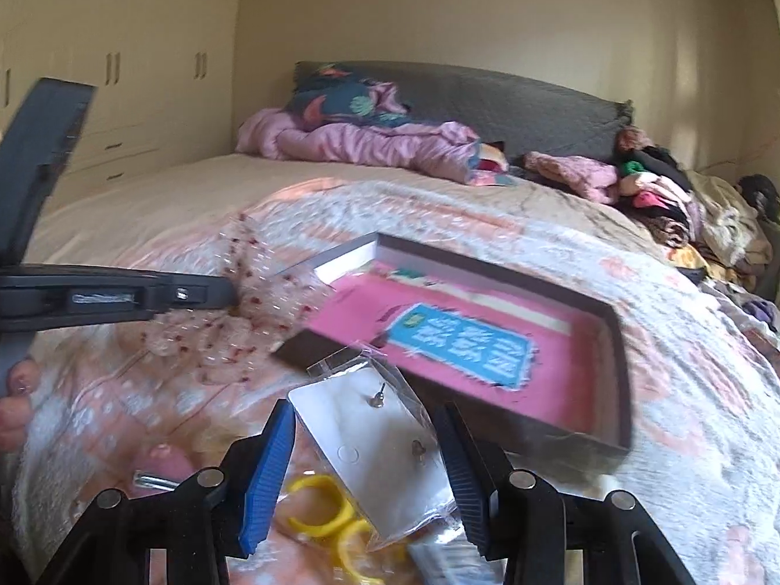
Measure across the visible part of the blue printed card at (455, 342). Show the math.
Physical size ≈ 12.6 cm
Endpoints: (394, 321), (530, 368)
Size in pixels = √((530 - 394)² + (368 - 321)²) = 144 px
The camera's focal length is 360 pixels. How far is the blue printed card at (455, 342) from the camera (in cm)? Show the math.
Depth = focal length × physical size / size in pixels = 360 × 12.6 / 144 = 31.5 cm
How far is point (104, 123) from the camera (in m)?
1.497
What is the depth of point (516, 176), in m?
1.579
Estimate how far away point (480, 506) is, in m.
0.068
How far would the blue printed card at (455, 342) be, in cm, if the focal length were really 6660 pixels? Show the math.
Depth = focal length × physical size / size in pixels = 6660 × 12.6 / 144 = 582.8 cm
